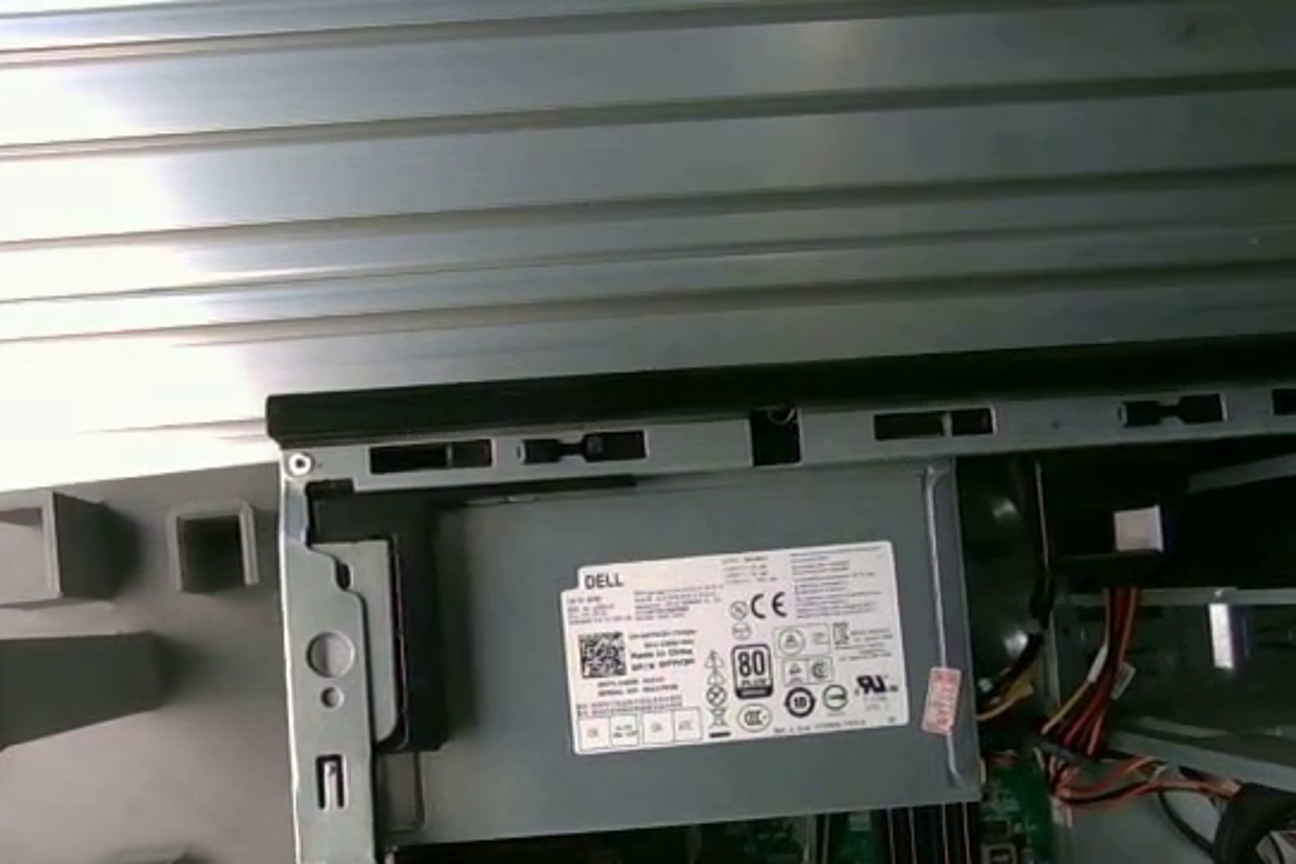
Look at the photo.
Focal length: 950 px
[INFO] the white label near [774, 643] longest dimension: 78 mm
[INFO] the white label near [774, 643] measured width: 42 mm
